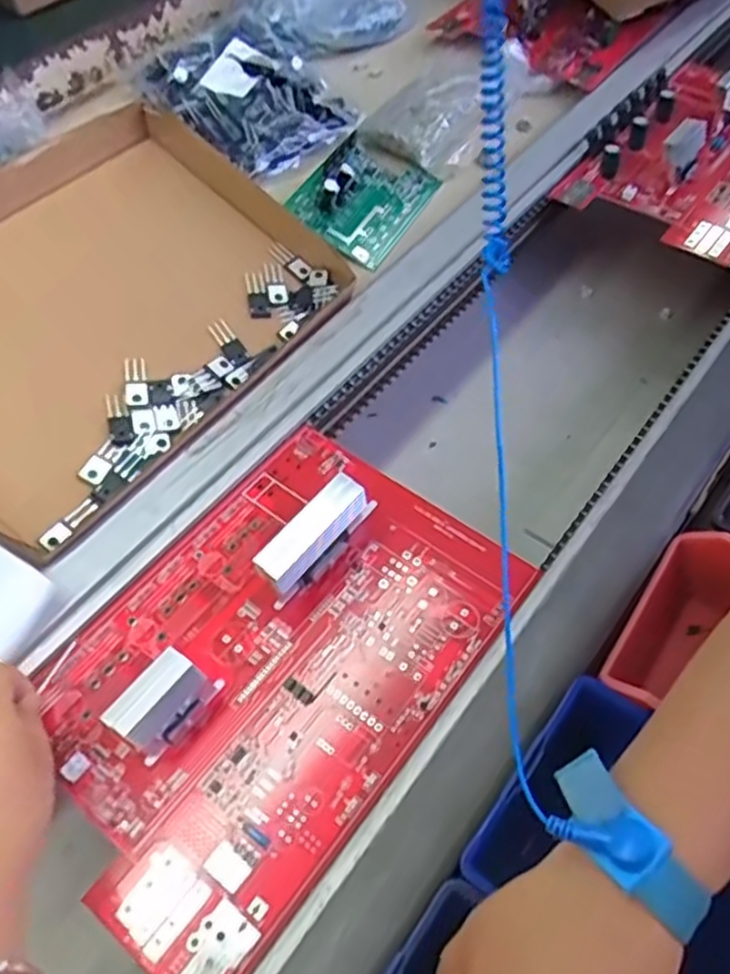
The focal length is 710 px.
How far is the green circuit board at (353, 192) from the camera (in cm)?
62.3
